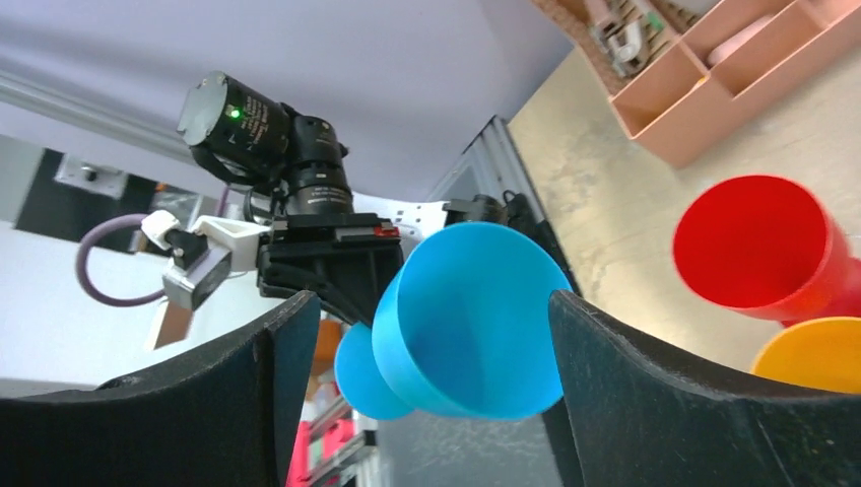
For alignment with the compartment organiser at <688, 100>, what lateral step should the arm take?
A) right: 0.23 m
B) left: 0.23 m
A

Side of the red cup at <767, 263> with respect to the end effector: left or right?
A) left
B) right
B

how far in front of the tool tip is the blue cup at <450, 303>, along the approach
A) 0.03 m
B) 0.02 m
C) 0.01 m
A

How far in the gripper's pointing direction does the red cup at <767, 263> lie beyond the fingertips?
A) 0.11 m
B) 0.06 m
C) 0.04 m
A

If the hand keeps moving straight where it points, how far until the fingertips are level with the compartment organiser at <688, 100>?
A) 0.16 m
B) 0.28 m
B

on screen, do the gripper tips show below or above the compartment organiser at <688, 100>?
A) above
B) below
B

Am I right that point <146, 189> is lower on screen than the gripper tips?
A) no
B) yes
A

